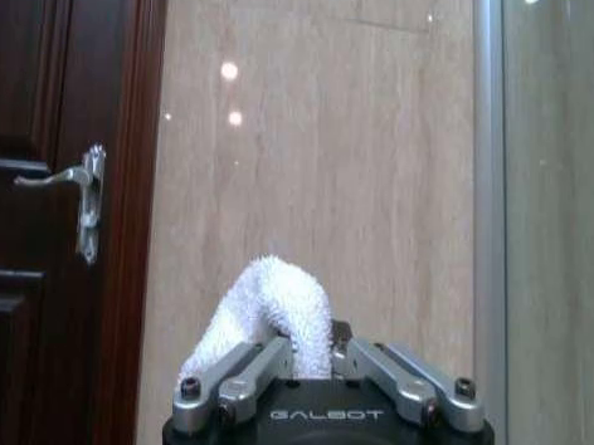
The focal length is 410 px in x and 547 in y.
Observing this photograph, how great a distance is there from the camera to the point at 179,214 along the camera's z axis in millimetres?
595

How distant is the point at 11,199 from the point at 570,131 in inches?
36.50

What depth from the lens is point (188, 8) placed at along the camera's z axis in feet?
2.01

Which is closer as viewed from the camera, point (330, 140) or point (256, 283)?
point (256, 283)

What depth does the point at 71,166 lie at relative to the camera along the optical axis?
67.0 centimetres

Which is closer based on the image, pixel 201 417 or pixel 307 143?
pixel 201 417

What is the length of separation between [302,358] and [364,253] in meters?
0.48

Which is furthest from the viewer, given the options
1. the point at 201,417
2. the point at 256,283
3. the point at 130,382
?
the point at 130,382

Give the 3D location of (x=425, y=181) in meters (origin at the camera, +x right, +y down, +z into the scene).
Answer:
(0.209, -0.050, 0.659)

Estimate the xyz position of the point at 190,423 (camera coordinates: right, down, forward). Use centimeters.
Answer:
(-3.1, 4.3, 11.9)

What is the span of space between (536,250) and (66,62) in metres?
0.80

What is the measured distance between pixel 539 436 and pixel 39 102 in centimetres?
89.0

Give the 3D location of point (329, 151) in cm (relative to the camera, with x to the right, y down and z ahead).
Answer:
(5.1, -8.4, 63.6)

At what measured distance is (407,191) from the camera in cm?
65.3

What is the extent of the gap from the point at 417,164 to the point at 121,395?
0.51 meters

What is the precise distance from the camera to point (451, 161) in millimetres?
668

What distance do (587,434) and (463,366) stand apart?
20.9 cm

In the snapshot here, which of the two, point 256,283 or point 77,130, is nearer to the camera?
point 256,283

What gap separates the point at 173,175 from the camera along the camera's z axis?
596 millimetres

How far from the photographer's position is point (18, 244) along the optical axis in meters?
0.65

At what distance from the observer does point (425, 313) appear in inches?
25.51

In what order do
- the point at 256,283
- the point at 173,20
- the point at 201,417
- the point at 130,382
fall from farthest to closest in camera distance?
the point at 173,20 > the point at 130,382 > the point at 256,283 > the point at 201,417

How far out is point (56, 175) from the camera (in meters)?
0.64
